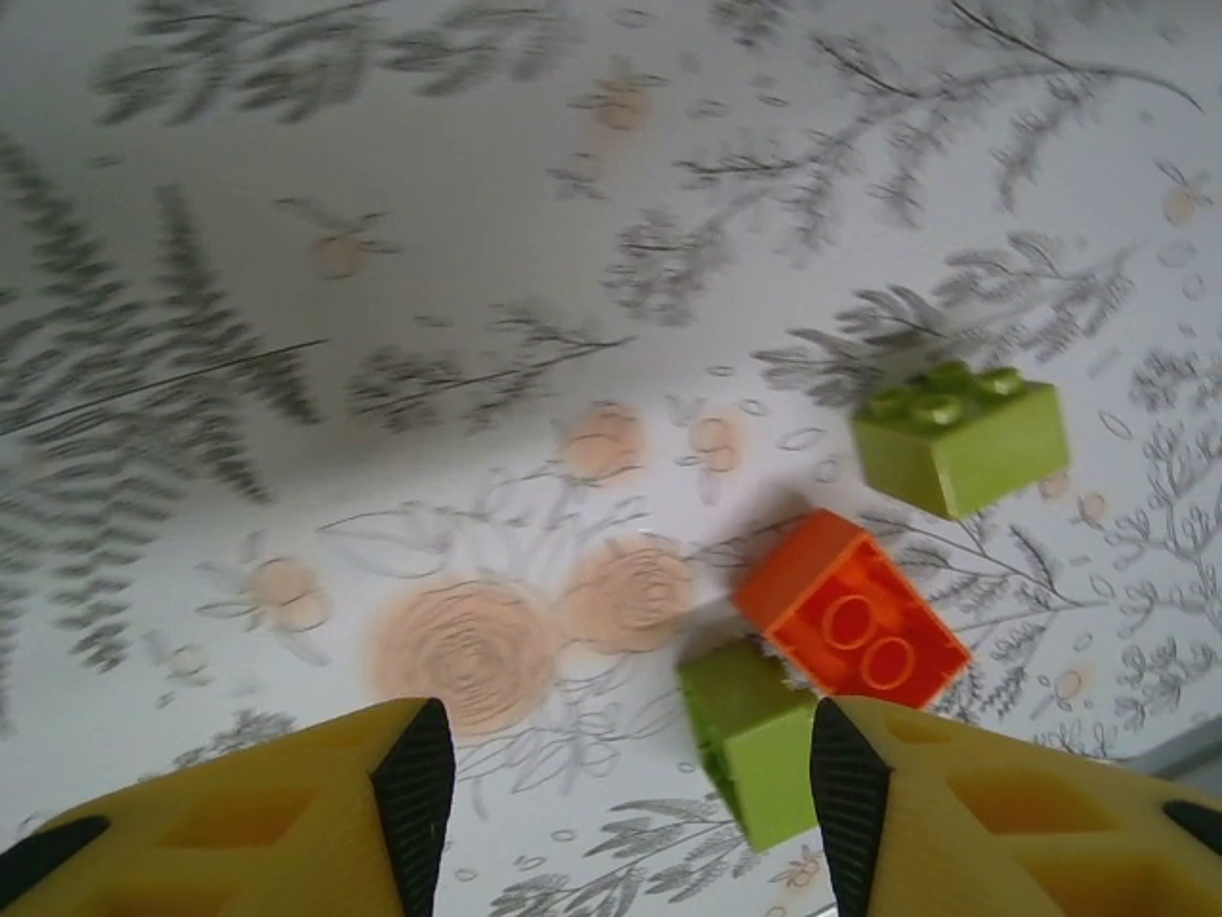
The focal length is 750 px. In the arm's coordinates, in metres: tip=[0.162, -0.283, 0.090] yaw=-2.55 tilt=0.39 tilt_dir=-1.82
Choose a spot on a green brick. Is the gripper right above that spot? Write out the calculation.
Green brick: at (951, 440)
Spot straight below the gripper: (528, 553)
Error right in the image ≈ 0.082 m
Error up in the image ≈ 0.025 m
Image right, in the arm's axes = (cos(yaw), sin(yaw)) = (cos(-2.55), sin(-2.55)) = (-0.830, -0.558)
Image up, in the arm's axes = (-sin(yaw), cos(yaw)) = (0.558, -0.830)
Move = error right × image right + error up × image up = 0.082 × (-0.830, -0.558) + 0.025 × (0.558, -0.830) = (-0.054, -0.067) m
Goal = tip + move = (0.162, -0.283) + (-0.054, -0.067) = (0.108, -0.350) m
Length of the move = √((-0.054)² + (-0.067)²) = 0.086 m
Lined up (within 0.02 m)? 0.086 ≥ 0.02, so no
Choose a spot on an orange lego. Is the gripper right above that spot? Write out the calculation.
Orange lego: at (829, 600)
Spot straight below the gripper: (528, 553)
Error right in the image ≈ 0.063 m
Error up in the image ≈ -0.011 m
Image right, in the arm's axes = (cos(yaw), sin(yaw)) = (cos(-2.55), sin(-2.55)) = (-0.830, -0.558)
Image up, in the arm's axes = (-sin(yaw), cos(yaw)) = (0.558, -0.830)
Move = error right × image right + error up × image up = 0.063 × (-0.830, -0.558) + (-0.011) × (0.558, -0.830) = (-0.058, -0.026) m
Goal = tip + move = (0.162, -0.283) + (-0.058, -0.026) = (0.104, -0.309) m
Length of the move = √((-0.058)² + (-0.026)²) = 0.064 m
Lined up (within 0.02 m)? 0.064 ≥ 0.02, so no
